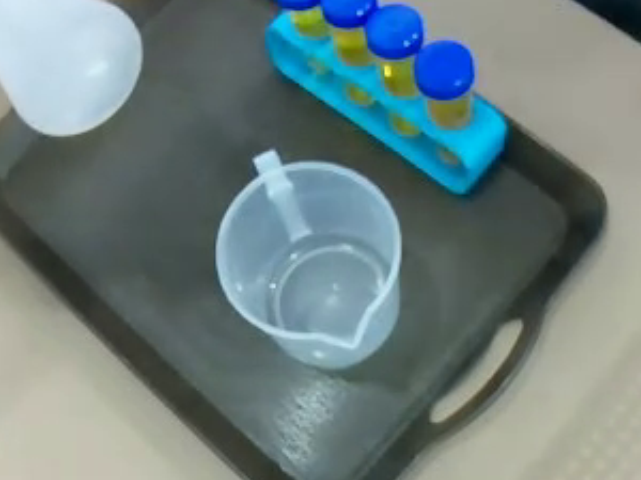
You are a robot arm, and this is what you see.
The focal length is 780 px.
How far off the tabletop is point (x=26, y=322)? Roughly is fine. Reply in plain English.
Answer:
Relative to the tabletop, the height of point (x=26, y=322) is 0 cm.
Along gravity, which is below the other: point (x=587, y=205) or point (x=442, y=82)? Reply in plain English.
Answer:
The one that's lower is point (x=587, y=205).
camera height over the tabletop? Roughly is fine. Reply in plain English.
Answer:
The camera is 49 cm above the tabletop.
